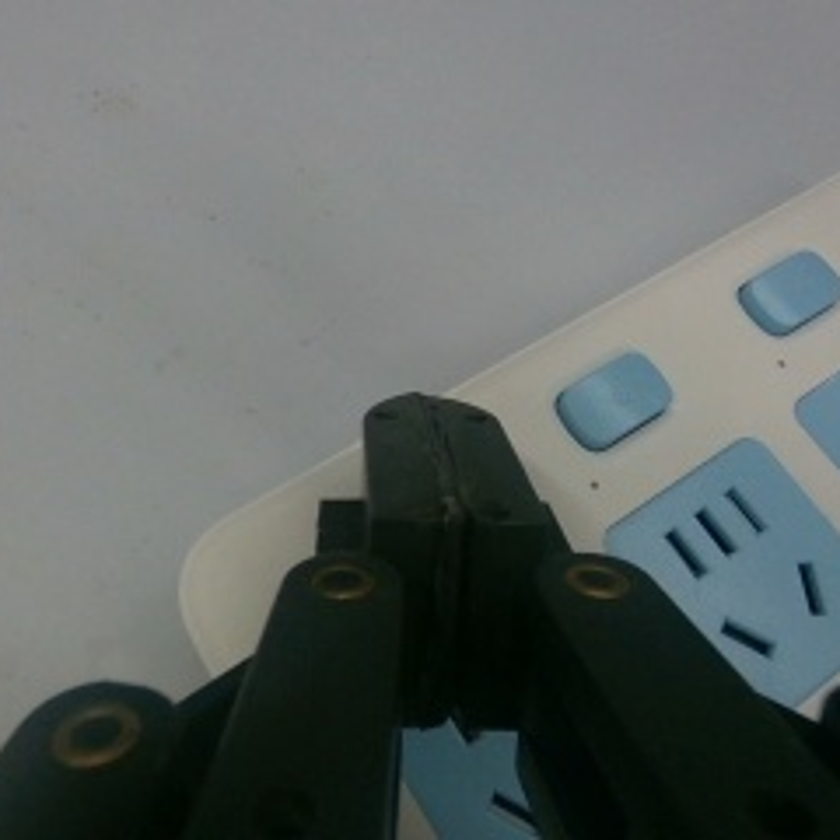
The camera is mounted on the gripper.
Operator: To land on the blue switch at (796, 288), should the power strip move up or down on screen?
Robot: Up
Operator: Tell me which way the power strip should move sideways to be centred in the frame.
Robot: Left
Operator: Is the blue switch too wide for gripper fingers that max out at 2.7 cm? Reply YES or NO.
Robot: NO
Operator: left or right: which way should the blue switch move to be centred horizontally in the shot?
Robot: Left
